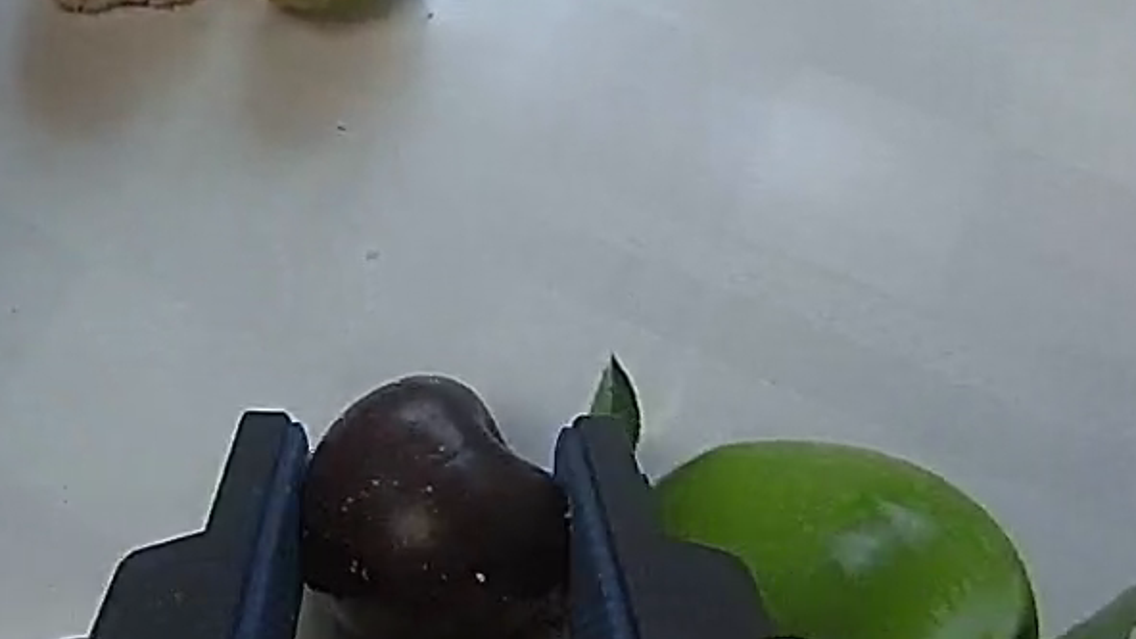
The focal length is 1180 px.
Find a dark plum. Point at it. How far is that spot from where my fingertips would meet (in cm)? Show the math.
Where the fingertips would meet: pixel (431, 471), depth ~ 12.9 cm
Dark plum: pixel (436, 515), depth ~ 11.1 cm
Ahead = object depth - fingertip depth = 11.1 - 12.9 = -1.8 cm
Right of the fingertips ~ 0.0 cm
Down from the fingertips ~ -0.1 cm
Distance = sqrt(ahead**2 + right**2 + down**2) = sqrt((-1.8)**2 + 0.0**2 + (-0.1)**2) = 1.8 cm
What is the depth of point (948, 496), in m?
0.12
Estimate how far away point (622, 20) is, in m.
0.17
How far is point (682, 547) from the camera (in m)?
0.10
